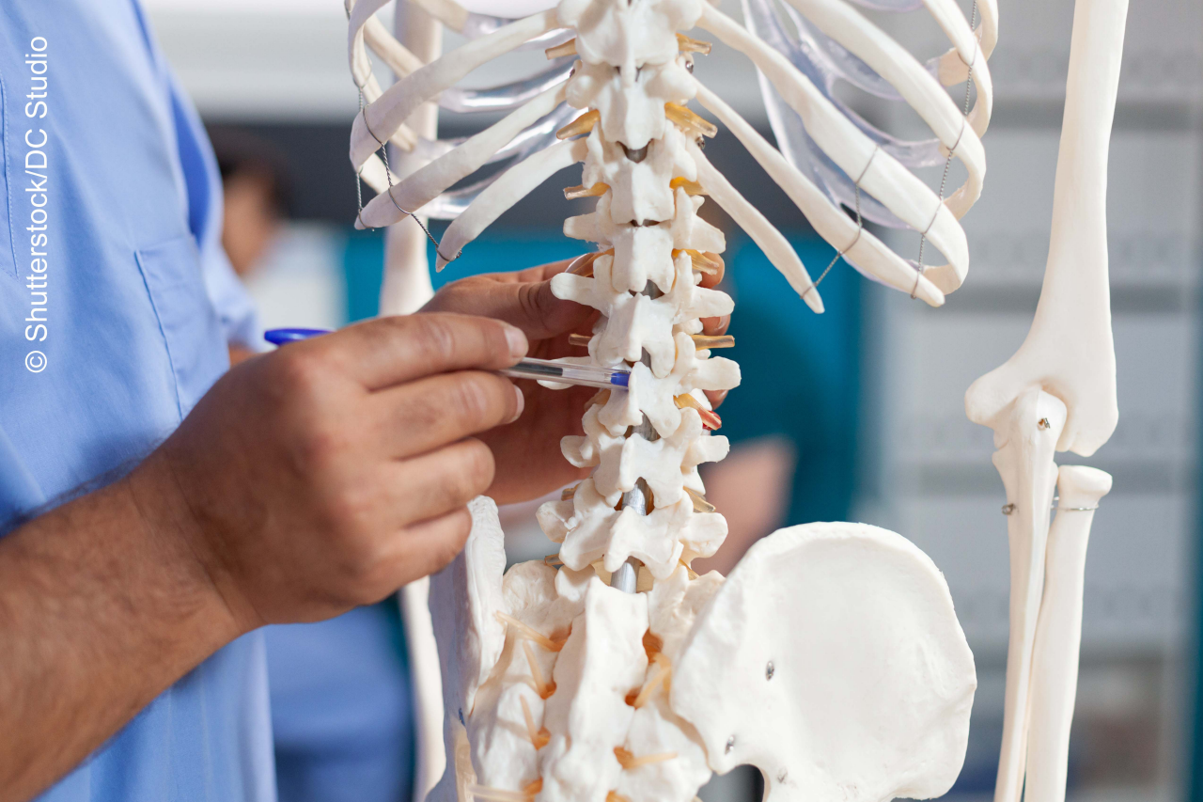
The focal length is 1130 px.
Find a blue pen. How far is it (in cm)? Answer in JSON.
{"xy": [512, 372], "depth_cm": 42.0}
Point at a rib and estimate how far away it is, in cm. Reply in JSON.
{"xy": [824, 211], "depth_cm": 41.2}
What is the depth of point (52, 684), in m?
0.379
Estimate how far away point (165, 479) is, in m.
0.389
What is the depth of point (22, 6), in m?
0.511
